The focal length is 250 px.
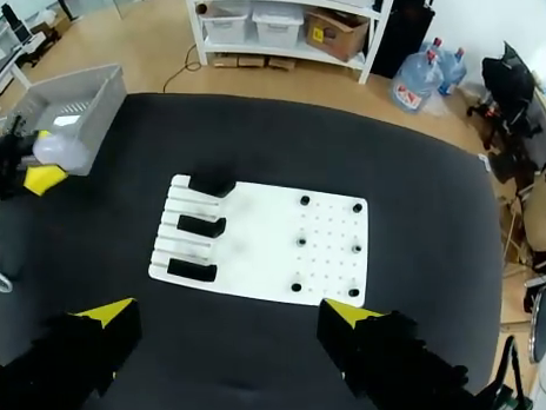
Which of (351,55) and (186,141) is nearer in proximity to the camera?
(186,141)

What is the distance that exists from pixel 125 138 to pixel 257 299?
36.3 cm

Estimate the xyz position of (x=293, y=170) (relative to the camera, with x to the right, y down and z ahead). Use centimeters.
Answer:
(3.2, -5.3, 38.0)

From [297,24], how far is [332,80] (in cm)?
47.3

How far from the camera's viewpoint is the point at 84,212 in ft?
1.084

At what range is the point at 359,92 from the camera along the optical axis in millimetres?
1520

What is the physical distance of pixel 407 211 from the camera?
36.6 centimetres

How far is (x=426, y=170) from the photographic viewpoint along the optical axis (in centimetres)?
40.1

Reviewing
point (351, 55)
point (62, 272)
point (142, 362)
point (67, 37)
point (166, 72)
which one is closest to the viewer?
point (142, 362)

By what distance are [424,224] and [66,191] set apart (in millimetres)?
632

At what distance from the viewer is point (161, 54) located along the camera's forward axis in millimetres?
1606

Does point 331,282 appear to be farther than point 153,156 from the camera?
No

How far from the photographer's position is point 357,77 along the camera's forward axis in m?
1.583

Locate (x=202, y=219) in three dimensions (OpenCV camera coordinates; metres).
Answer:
(-0.096, 0.020, 0.333)

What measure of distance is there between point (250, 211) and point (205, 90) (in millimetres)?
1395

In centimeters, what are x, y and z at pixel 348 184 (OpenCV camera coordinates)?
(11.9, -3.2, 37.7)

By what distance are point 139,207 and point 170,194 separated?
0.182 ft

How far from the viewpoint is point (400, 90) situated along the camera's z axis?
1.397 metres

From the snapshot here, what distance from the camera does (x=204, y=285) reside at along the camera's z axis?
0.300 meters

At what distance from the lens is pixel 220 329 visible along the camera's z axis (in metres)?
0.287

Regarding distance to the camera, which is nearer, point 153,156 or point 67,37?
point 153,156

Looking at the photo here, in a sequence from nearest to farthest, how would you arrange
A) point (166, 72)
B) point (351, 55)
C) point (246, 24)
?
point (246, 24)
point (351, 55)
point (166, 72)

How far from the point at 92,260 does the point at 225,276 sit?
8.43 inches
